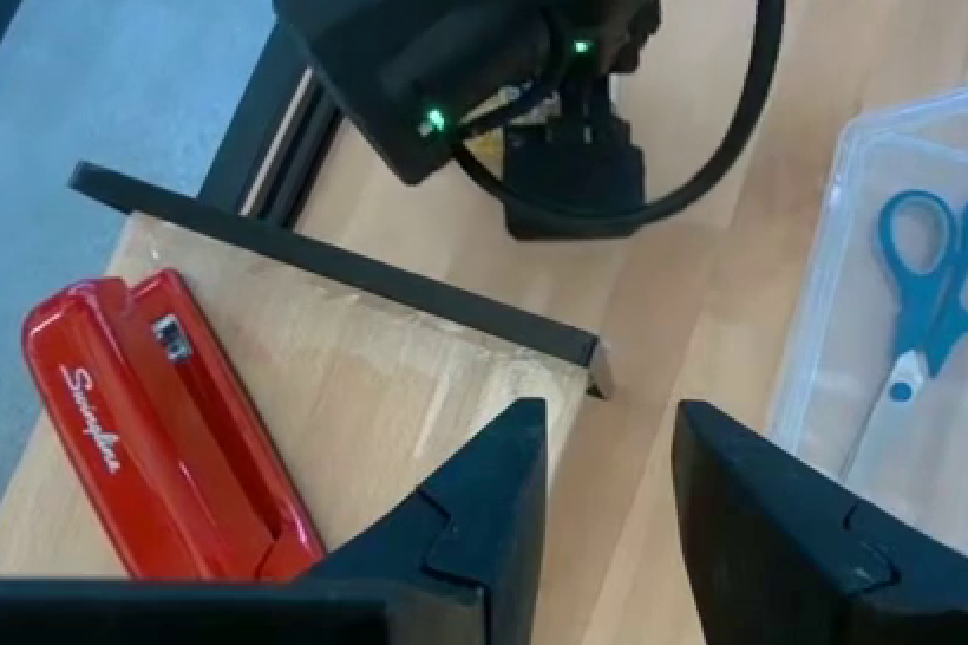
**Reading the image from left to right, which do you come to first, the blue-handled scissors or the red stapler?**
the red stapler

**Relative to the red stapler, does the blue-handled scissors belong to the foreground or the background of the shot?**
the background

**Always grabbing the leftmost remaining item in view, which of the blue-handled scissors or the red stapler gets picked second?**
the blue-handled scissors

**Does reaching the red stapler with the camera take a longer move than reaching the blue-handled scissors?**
no

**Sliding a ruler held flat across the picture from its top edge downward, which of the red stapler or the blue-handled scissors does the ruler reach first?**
the blue-handled scissors

